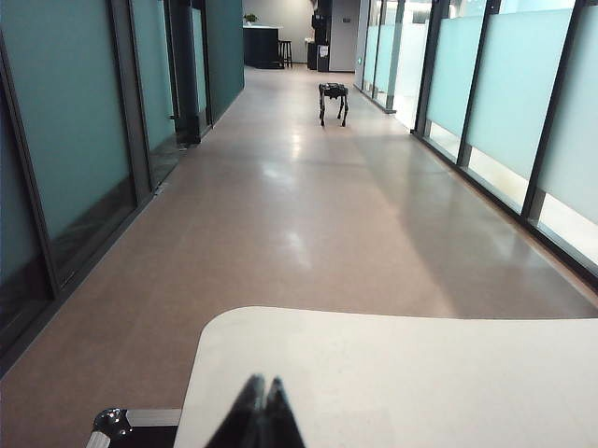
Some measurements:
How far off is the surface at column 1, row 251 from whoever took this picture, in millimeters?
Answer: Roughly 1396 millimeters.
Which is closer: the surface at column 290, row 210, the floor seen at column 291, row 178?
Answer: Closer: the surface at column 290, row 210
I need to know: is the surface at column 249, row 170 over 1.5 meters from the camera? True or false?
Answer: true
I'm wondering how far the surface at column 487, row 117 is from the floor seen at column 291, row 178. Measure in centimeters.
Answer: ~152.9 centimeters
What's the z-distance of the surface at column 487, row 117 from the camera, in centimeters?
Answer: 315.7 centimeters from the camera.
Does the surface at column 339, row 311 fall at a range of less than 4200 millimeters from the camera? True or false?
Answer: true
